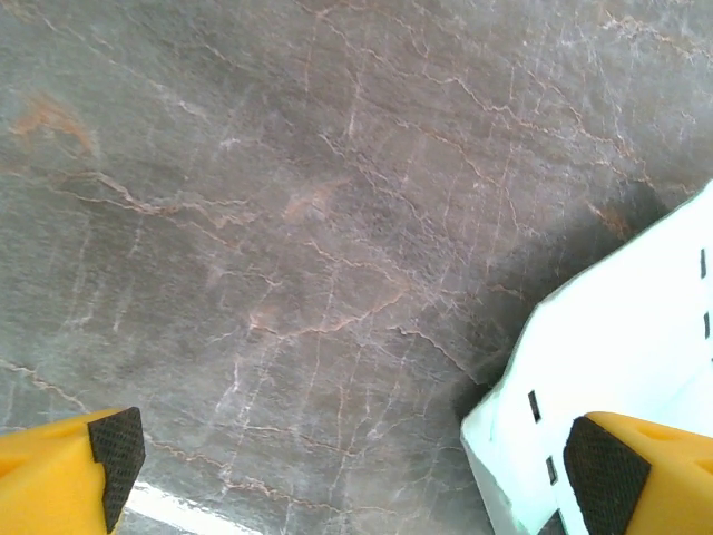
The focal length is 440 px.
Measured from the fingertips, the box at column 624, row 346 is 200 mm away.
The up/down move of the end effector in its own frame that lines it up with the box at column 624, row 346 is 66 mm down.
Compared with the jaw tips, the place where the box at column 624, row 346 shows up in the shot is higher.
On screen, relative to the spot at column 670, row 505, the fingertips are higher.
